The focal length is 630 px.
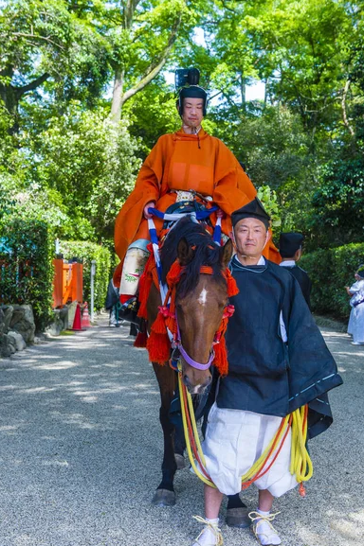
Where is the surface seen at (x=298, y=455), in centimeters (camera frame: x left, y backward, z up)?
(-64, -345, -100)

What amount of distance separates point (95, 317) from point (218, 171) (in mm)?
16819

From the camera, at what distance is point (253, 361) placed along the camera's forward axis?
3.39 m

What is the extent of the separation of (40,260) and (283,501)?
9.19 metres

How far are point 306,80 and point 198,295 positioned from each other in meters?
31.3

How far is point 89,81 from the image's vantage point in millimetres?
19791

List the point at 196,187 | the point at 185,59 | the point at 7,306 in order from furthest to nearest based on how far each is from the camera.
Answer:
the point at 185,59 → the point at 7,306 → the point at 196,187

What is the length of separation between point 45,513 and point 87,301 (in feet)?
54.4

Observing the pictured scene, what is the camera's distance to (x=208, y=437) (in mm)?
3482

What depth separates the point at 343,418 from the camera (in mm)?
6613

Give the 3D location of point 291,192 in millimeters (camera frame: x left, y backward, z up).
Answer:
(-4657, -26748, 3427)

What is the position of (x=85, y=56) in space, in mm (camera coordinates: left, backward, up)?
(2791, -18246, 6296)

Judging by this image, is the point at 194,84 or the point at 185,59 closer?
the point at 194,84

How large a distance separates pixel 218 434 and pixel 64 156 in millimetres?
20976

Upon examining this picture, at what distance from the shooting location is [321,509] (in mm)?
3975

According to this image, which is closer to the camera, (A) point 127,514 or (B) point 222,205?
(A) point 127,514

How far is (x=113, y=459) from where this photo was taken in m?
4.91

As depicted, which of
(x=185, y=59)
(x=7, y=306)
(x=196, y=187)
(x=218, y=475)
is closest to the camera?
(x=218, y=475)

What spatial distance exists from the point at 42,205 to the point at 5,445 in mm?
14668

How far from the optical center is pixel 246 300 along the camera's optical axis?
3471 mm

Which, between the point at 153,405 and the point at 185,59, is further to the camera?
the point at 185,59

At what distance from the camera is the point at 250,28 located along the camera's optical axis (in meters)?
32.3

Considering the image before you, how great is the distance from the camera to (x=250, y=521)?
3774mm
